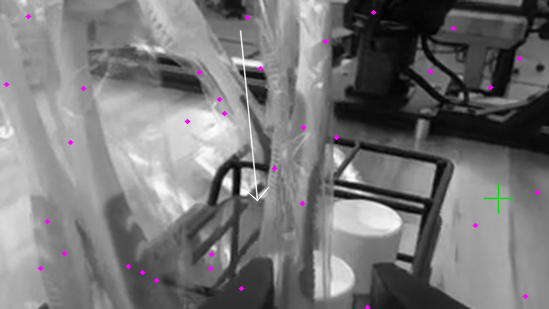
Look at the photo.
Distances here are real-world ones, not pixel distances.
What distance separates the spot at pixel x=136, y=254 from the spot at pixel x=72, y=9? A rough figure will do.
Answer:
around 5 cm
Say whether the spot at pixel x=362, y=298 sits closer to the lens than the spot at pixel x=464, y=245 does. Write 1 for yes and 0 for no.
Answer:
1
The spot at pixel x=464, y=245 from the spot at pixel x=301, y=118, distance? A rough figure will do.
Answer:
around 28 cm
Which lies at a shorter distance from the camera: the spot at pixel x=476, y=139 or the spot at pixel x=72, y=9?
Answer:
the spot at pixel x=72, y=9
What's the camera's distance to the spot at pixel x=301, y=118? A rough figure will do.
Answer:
around 11 cm
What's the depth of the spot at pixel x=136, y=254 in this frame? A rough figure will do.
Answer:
around 11 cm
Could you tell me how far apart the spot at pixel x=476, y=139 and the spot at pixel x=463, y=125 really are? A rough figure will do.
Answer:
around 2 cm
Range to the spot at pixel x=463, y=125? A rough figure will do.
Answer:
around 55 cm
